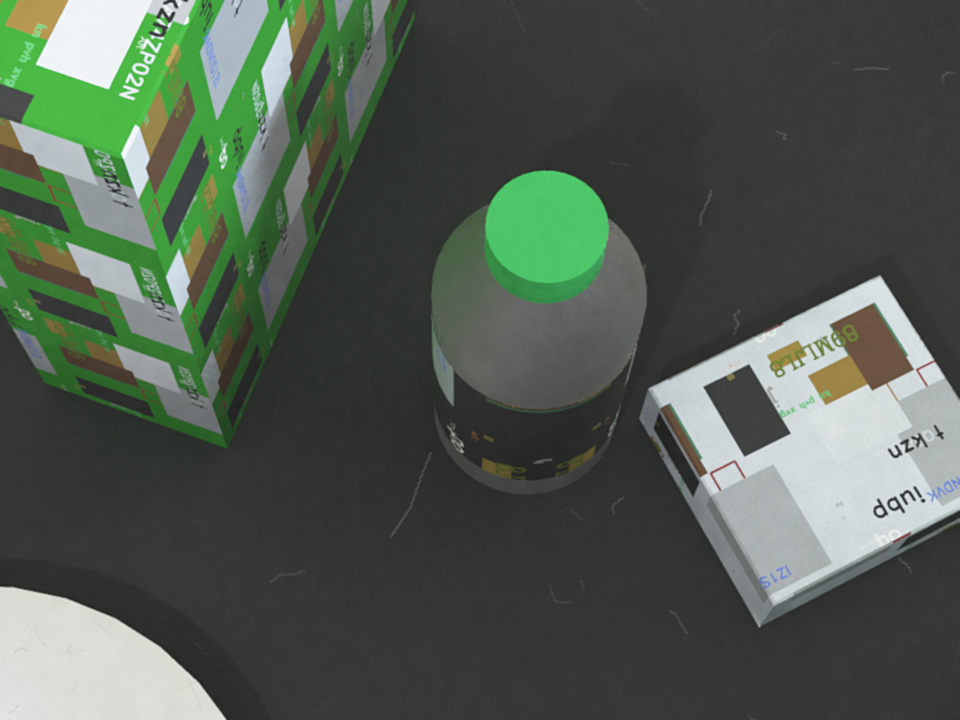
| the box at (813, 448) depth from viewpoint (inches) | 22 |
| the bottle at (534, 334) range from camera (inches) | 19 |
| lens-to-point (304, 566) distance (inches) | 22 |
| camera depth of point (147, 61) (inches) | 16 |
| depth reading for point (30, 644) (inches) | 21 |
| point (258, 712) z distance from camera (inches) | 22 |
